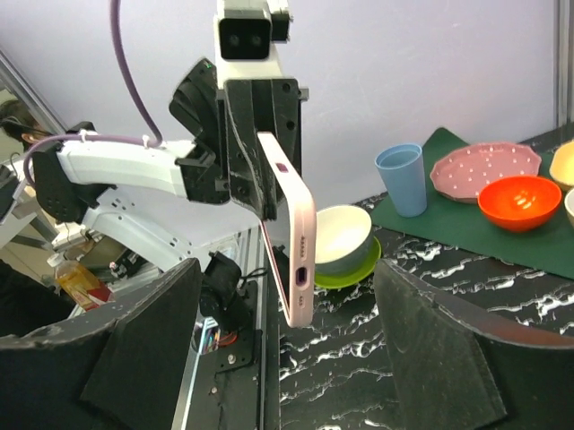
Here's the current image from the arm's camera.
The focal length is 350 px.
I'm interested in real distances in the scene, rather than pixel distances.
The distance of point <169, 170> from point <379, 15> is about 50.9 centimetres.
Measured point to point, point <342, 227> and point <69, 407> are 64.1 centimetres apart.
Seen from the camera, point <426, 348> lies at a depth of 9.2 centimetres.
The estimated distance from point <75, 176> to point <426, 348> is 50.1 centimetres.
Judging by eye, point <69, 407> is 6.3 centimetres from the camera.
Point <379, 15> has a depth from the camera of 65.7 centimetres.
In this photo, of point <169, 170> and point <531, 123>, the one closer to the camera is point <169, 170>.
